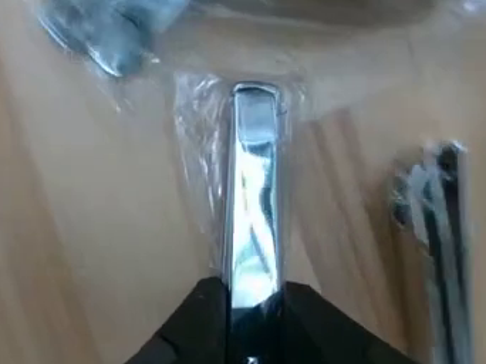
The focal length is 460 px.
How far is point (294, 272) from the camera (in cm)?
10.2
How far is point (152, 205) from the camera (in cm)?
9.8
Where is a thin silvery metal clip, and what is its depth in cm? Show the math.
Pixel: (253, 252)
Edges: (223, 255), (282, 256)
Span in pixels = sqrt((282 - 223)**2 + (256 - 255)**2) = 59 px
Real span ~ 1.2 cm
Depth = focal length * real span / span in pixels = 460 * 1.2 / 59 = 9.4 cm
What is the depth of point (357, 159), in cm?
10.3
